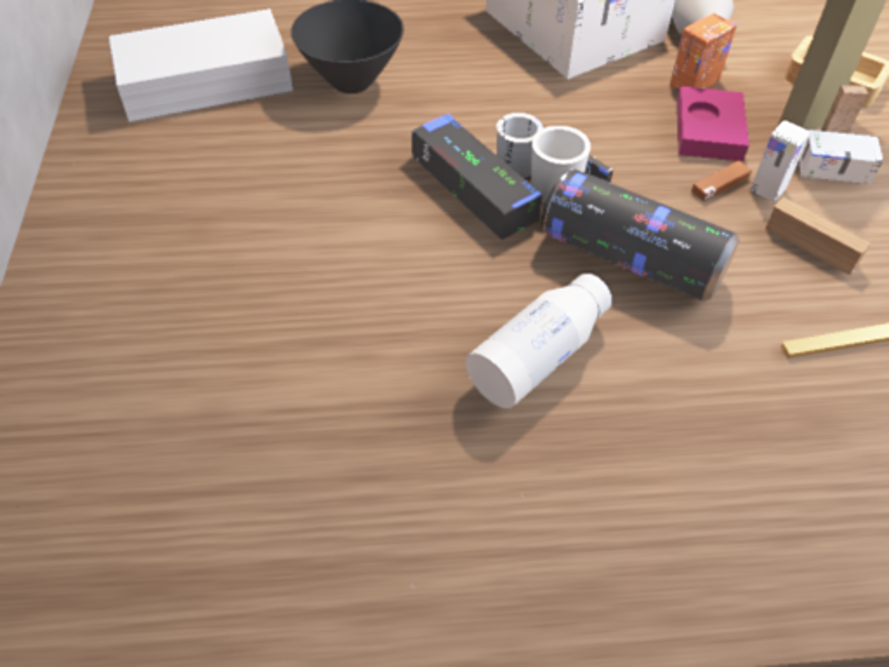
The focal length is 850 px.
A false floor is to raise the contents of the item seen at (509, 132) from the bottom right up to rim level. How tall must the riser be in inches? Around 1.4 inches.
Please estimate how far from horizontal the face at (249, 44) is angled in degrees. Around 0 deg.
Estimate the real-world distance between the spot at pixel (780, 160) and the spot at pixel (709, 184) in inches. Around 2.2 inches.
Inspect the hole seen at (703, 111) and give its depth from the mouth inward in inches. Around 0.3 inches.
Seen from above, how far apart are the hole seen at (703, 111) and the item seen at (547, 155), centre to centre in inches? Around 6.1 inches.
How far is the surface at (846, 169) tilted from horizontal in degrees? Around 90 deg.
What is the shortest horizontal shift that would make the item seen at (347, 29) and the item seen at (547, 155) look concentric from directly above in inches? Around 8.8 inches.
